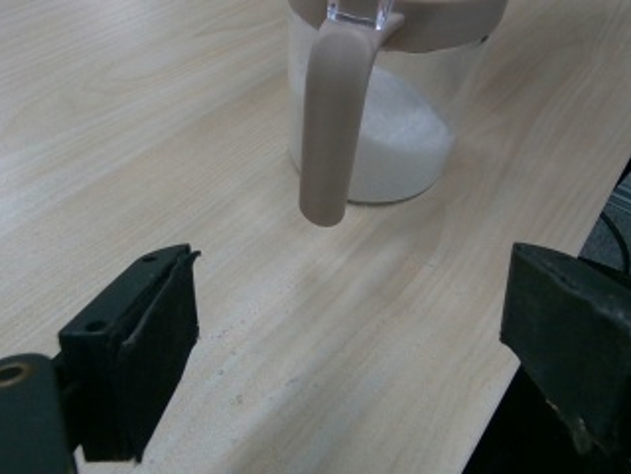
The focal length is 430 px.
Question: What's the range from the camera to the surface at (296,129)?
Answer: 19.0 centimetres

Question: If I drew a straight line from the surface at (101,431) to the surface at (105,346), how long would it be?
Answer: 1.5 centimetres

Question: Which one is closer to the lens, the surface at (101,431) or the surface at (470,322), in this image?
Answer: The surface at (101,431)

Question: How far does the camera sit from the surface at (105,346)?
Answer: 6.3 centimetres

